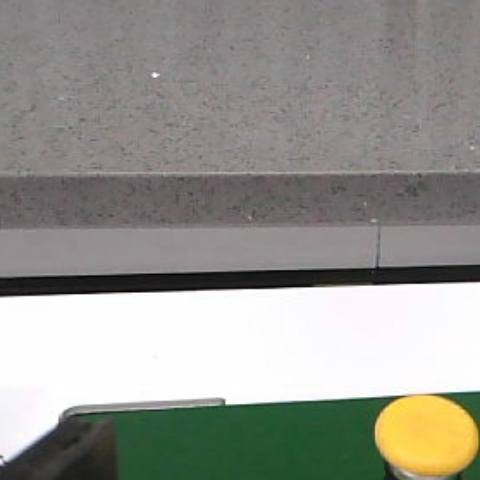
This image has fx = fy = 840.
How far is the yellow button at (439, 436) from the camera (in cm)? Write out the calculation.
Physical size ~ 3.8 cm
Opposite edges: (375, 436), (477, 436)
Size in the image = 477 - 375 = 102 px
Distance = focal length * physical size / size in the image = 840 * 3.8 / 102 = 31.3 cm
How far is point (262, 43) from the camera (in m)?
0.705
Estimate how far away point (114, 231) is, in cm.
56.6
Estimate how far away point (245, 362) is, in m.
0.537
